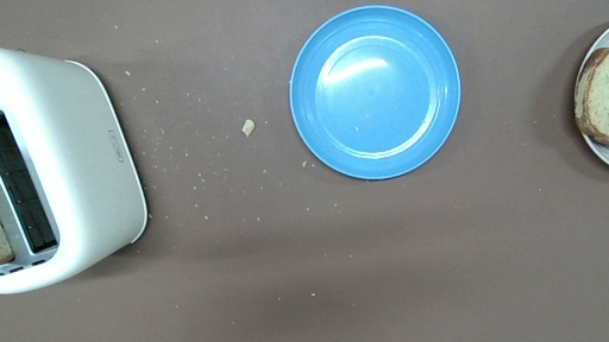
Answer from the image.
- the blue plate physical width: 19.6 cm
- which nearer the blue plate vs the toaster: the toaster
- distance from the toaster at (35, 115) to the blue plate at (376, 90): 35.2 cm
